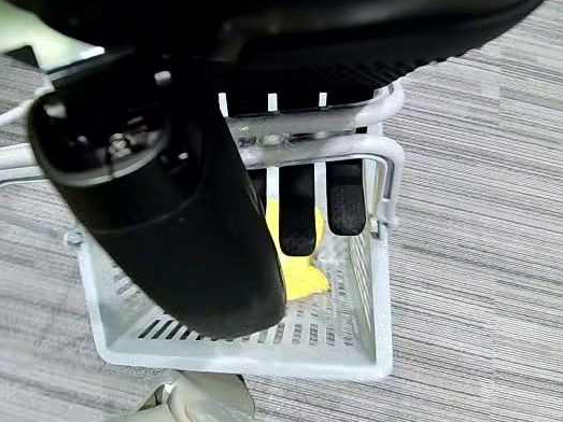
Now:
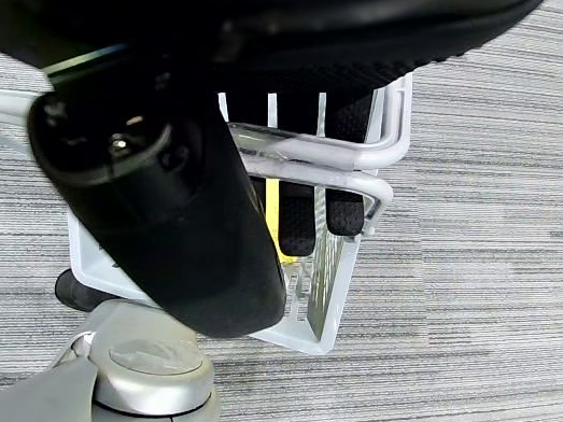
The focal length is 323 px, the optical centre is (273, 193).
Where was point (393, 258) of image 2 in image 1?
[458, 369]
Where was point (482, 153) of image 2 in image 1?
out of view
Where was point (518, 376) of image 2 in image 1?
out of view
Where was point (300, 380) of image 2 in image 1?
out of view
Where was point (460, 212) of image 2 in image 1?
[539, 334]
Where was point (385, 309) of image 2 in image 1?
out of view
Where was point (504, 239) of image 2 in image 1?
out of view
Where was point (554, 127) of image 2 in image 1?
out of view
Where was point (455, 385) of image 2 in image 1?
out of view
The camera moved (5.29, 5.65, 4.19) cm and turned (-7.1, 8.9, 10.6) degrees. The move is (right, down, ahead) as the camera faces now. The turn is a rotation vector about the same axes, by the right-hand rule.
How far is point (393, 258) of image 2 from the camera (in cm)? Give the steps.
Same point in image 1: (458, 369)
Lens distortion: small
Corrected for the turn = (458, 369) rotated by (7.1, -8.9, -10.6) degrees = (411, 282)
Disparity in y = 282 - 258 = 24 px
Pixels from centre = 282 - 193 = 89 px
Depth = (focal length · move down - pixels from centre · move ahead) / disparity = (323 · 5.65 - 89 · 4.19) / 24 = (1824.95 - 372.91) / 24 = 1452.04 / 24 = 60.5 cm
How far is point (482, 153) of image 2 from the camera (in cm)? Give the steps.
Same point in image 1: out of view, so can't triangulate
Depth ≈ 67.8 cm
